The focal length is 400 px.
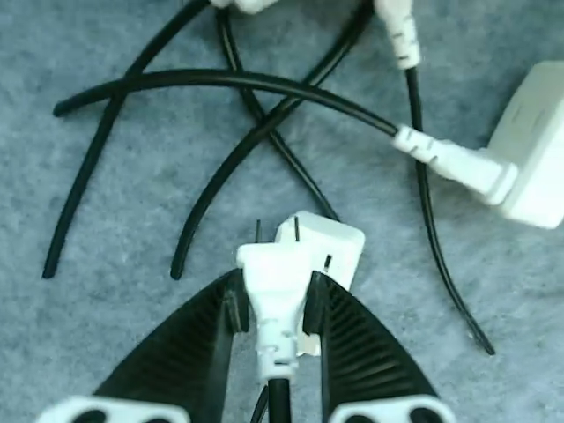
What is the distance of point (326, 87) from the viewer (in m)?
0.138

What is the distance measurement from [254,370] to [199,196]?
8.4 centimetres

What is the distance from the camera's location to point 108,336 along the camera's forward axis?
6.89 inches

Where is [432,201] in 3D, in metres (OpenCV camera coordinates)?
(0.053, -0.004, 0.150)

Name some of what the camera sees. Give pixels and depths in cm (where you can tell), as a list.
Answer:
- white two-prong plug (273, 263): 12.2 cm
- cords (159, 81)
- outlet socket (339, 245): 14.1 cm

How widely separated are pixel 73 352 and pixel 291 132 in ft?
0.454

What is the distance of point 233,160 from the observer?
0.464ft

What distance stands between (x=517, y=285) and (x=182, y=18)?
6.27 inches

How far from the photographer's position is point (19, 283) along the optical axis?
0.168 metres

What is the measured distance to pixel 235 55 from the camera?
13.3 cm

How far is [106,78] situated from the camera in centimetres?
13.9

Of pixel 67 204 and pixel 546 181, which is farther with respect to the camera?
pixel 67 204

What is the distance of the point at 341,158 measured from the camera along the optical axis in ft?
0.479

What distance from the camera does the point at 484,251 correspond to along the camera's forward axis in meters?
0.156

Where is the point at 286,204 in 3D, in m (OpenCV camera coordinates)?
(-0.002, -0.003, 0.153)

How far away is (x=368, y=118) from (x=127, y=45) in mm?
85

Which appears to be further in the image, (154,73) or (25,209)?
(25,209)

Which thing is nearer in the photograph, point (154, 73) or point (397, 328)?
point (154, 73)
